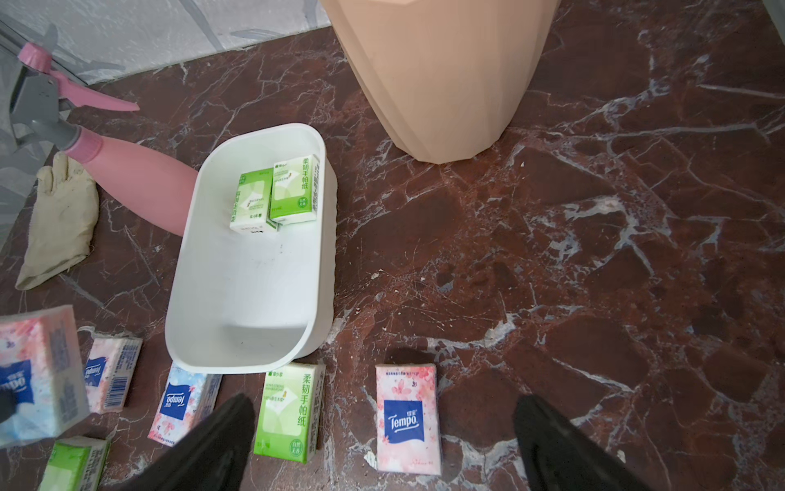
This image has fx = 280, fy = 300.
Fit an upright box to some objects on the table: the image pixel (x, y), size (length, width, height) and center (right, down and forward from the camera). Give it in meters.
1. white plastic bin: [238, 303], [0.246, 0.168, 0.067], [-0.141, -0.001, 0.307] m

